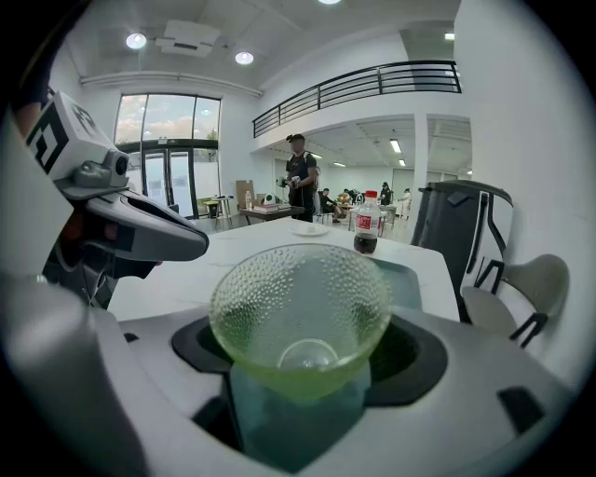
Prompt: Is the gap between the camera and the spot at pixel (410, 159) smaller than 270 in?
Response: yes

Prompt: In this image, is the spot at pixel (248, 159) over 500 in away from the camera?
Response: no

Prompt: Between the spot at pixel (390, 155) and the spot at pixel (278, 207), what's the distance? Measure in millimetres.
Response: approx. 5173 mm

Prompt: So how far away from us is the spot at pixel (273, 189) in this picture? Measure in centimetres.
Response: approx. 600.6 cm

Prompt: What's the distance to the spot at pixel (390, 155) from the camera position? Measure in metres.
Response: approx. 4.305 m

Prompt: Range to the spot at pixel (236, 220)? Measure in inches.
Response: approx. 164.9 in

